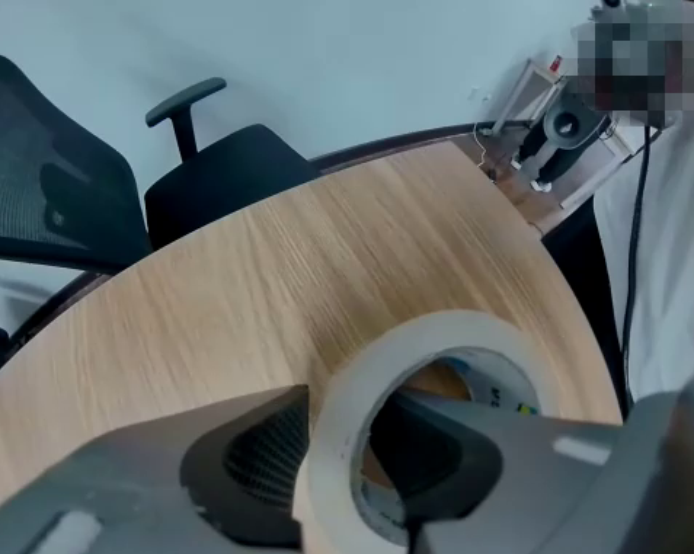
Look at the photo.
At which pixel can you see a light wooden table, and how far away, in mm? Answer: (226,288), 120 mm
